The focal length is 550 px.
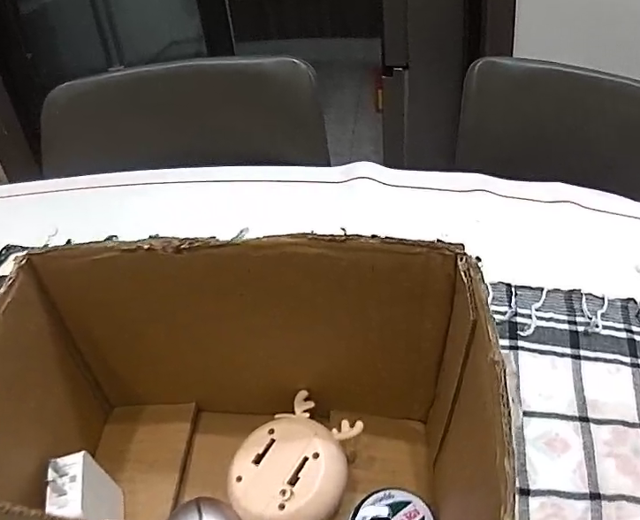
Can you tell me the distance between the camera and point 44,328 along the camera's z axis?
276 millimetres

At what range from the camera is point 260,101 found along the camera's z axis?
602mm

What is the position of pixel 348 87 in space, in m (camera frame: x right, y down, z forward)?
(0.160, -0.867, 2.644)

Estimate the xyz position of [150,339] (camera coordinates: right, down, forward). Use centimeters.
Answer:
(-9.8, 4.4, 30.3)

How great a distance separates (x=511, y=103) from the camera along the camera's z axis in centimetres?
59.9

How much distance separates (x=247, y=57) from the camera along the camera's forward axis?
610mm

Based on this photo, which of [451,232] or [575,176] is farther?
[575,176]

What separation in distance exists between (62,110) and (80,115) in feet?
0.090

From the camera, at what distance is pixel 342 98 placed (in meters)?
2.538

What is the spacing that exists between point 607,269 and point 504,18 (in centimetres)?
95.8

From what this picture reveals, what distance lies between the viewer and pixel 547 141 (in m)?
0.602

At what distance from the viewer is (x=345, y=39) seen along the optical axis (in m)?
3.162

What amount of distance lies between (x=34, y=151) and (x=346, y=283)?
5.794ft

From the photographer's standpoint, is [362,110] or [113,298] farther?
[362,110]

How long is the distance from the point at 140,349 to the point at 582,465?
29.3 cm

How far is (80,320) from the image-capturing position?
29.5 centimetres

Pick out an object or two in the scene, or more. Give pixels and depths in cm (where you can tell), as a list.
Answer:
- white charger block (80,485): 24.5 cm
- silver dome (204,519): 26.3 cm
- round tin (401,518)
- beige deer-shaped disc (288,479): 27.2 cm

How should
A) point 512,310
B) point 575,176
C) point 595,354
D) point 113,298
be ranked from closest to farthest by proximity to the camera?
point 113,298 < point 595,354 < point 512,310 < point 575,176
